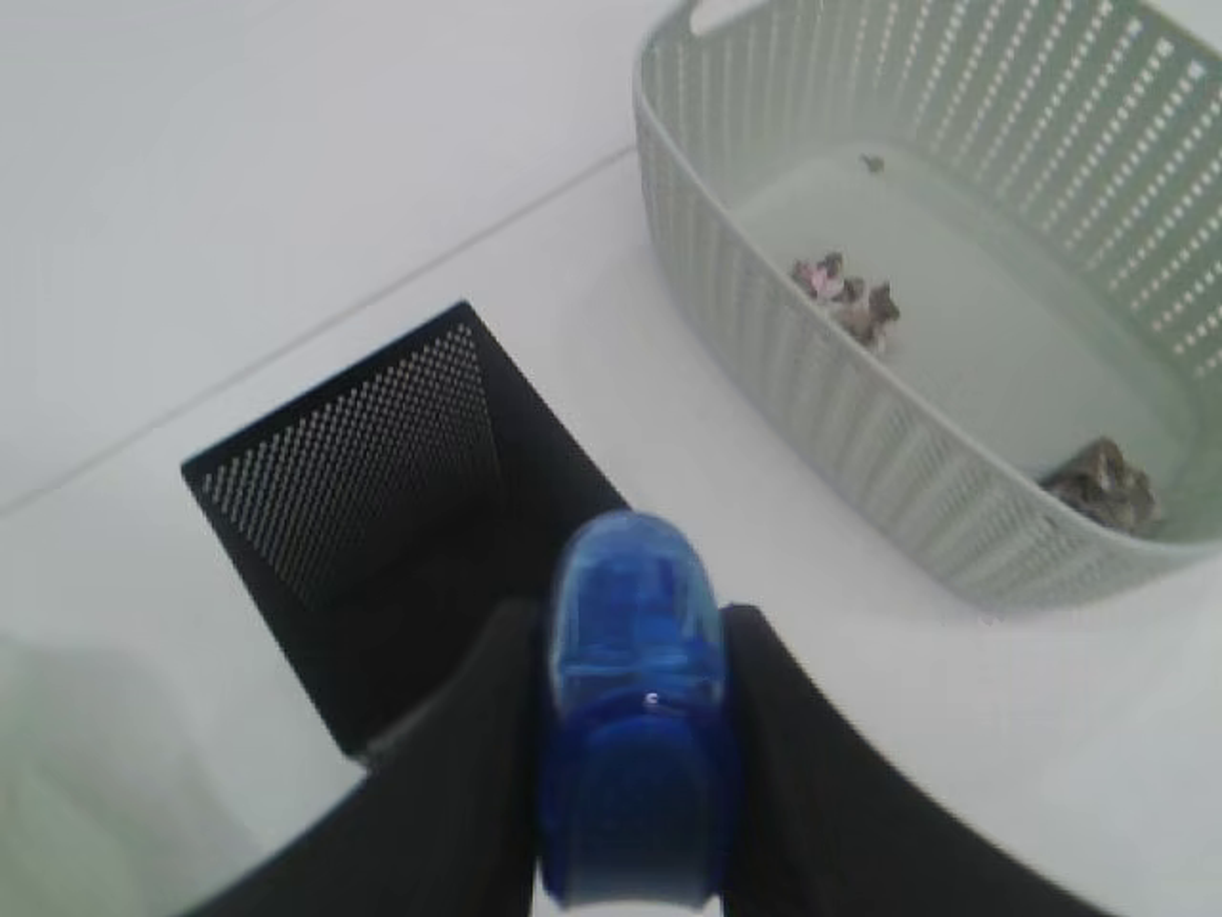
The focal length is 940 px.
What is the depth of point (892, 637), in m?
0.289
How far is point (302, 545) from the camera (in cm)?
24.3
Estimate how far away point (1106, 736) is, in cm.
27.7
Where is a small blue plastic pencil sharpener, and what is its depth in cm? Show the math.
Position in the image: (642, 782)
Opposite edges: (548, 708), (723, 710)
Span in pixels = sqrt((723 - 548)**2 + (710 - 708)**2) = 175 px
True span ~ 1.7 cm
Distance = focal length * true span / span in pixels = 940 * 1.7 / 175 = 9.1 cm
